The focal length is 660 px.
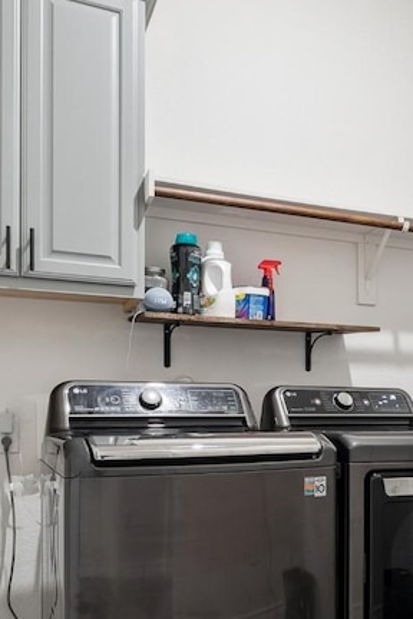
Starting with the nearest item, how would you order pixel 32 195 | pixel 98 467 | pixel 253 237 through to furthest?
pixel 98 467 < pixel 32 195 < pixel 253 237

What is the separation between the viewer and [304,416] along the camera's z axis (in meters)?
2.23

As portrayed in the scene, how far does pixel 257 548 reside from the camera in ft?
4.92

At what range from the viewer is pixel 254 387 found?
2.55 metres

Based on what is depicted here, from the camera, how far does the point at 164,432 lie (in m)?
2.02

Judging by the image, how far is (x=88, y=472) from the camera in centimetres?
140

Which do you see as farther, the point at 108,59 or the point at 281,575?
the point at 108,59

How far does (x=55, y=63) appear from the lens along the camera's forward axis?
7.21 feet

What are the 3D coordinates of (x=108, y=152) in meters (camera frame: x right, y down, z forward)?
(-0.29, -0.46, 2.20)

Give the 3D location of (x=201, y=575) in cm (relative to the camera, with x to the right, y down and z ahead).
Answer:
(-1, 61, 144)

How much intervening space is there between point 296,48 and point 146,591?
2.29 meters

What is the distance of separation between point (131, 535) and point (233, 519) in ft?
0.79

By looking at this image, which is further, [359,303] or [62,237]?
[359,303]

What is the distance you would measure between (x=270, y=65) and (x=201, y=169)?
55 cm

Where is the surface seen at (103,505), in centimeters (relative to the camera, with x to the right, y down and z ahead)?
(-22, 42, 140)

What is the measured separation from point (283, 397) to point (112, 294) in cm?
66

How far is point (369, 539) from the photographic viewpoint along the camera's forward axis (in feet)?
5.46

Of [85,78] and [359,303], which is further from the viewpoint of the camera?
[359,303]

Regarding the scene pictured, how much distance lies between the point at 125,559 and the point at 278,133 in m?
1.92

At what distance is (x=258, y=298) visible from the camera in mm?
2405

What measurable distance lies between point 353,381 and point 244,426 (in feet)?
2.37

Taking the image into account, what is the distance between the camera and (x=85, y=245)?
2.13 metres

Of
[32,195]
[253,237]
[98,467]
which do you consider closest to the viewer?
[98,467]
